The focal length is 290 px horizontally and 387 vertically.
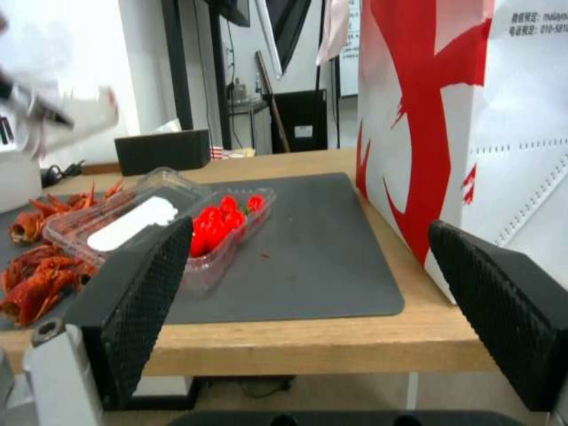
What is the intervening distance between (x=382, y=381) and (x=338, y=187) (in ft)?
3.06

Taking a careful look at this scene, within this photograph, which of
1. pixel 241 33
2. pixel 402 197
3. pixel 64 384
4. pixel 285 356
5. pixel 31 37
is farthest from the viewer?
pixel 241 33

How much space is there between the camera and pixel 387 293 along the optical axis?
268mm

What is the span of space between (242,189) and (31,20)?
0.76m

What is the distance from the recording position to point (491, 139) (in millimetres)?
231

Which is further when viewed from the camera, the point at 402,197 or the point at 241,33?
the point at 241,33

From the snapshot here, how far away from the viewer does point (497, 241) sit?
25.3cm

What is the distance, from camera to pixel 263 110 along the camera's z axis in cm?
261.2

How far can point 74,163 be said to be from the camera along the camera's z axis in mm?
879

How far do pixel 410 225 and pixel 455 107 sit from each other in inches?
4.43

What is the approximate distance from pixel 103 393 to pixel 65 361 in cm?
1.5

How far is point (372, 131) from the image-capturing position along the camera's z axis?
399mm

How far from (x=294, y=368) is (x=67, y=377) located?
0.626ft

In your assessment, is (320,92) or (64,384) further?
(320,92)

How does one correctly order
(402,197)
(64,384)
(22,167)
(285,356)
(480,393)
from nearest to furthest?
(64,384)
(285,356)
(402,197)
(22,167)
(480,393)

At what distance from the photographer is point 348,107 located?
2.75 metres

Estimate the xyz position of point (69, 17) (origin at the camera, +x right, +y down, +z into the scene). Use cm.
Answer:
(-60.8, -41.8, 79.7)

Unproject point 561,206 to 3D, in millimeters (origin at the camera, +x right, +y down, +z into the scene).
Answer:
(245, -6, 250)

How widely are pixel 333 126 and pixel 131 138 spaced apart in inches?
90.30

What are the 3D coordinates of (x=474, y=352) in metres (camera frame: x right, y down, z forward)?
(0.148, 0.081, 0.221)

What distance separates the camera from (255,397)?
119.6cm

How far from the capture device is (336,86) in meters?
2.56

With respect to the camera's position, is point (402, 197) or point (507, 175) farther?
point (402, 197)
